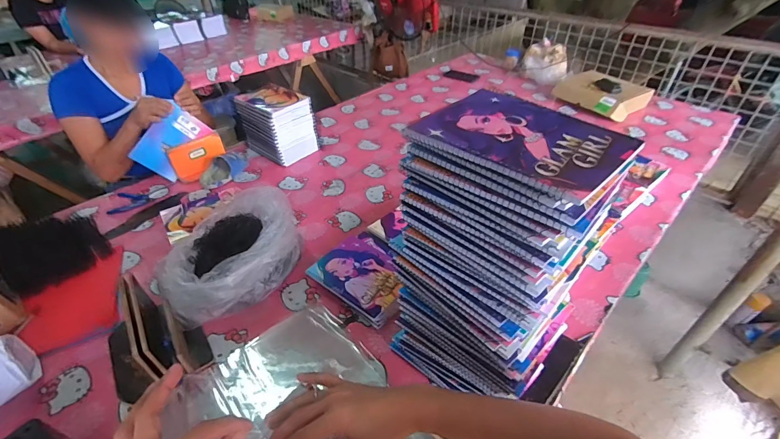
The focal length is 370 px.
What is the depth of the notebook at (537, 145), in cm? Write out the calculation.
Edge pixels: (404, 130), (643, 145)
Real size ≈ 24.9 cm
Size in the image = √((643 − 404)² + (145 − 130)²) = 239 px
Distance from the camera = focal length × real size / size in the image = 370 × 24.9 / 239 = 38.5 cm
